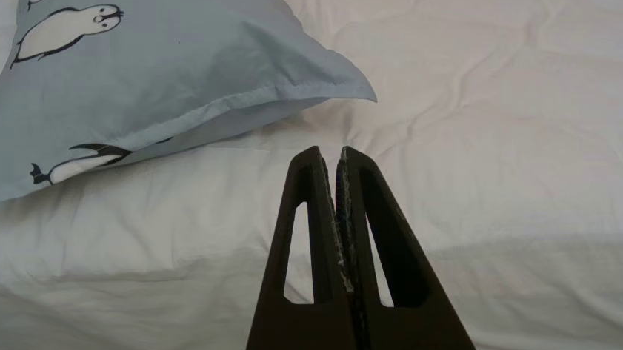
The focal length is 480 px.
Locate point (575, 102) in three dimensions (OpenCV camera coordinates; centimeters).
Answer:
(32.5, -8.9, 59.5)

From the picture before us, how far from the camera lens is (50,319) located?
460 millimetres

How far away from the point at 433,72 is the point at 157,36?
1.217 feet

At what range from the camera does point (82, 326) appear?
1.536 feet

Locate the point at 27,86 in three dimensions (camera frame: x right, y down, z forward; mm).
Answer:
(-250, -78, 413)

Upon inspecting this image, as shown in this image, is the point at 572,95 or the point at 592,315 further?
the point at 572,95

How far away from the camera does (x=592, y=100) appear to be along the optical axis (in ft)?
1.963

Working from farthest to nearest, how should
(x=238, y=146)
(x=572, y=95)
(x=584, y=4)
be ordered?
(x=584, y=4) > (x=572, y=95) > (x=238, y=146)

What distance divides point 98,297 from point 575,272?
1.539 ft

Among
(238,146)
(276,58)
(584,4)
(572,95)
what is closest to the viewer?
(276,58)

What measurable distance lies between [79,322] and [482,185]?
1.407 ft

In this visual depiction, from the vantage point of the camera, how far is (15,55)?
1.468 ft

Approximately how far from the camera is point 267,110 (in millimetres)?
475

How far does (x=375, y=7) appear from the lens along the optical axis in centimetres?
79.8

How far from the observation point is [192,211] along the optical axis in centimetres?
45.5

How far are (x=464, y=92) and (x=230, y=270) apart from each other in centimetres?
36.7

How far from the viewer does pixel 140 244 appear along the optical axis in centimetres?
44.2

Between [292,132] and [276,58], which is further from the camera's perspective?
[292,132]

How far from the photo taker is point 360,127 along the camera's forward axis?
0.548 meters

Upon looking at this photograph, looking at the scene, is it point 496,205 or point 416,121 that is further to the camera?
point 416,121

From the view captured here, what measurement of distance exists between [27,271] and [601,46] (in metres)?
0.787

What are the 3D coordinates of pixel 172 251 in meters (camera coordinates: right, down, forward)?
(-0.129, 0.072, 0.440)
